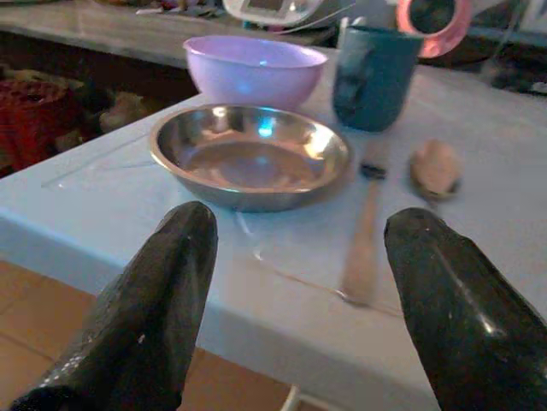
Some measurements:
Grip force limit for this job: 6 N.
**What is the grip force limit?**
6 N

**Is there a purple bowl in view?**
Yes, a light purple bowl sits on the table.

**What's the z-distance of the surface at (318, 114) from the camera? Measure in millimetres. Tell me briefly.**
It's 375 mm away.

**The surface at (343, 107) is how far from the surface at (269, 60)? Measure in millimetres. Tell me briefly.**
Around 117 mm.

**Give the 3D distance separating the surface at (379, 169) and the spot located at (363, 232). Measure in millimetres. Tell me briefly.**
They're about 84 mm apart.

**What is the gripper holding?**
Nothing; it's open.

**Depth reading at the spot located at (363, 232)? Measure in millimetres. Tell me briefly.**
Looks like 207 mm.

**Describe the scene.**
A light-coloured table holds a shallow metal dish, a purple bowl, a dark teal mug, a fork and a spoon. Two black gripper fingers reach in from the bottom of the view. A countertop with more items is in the background, and a tiled floor shows at the lower left.

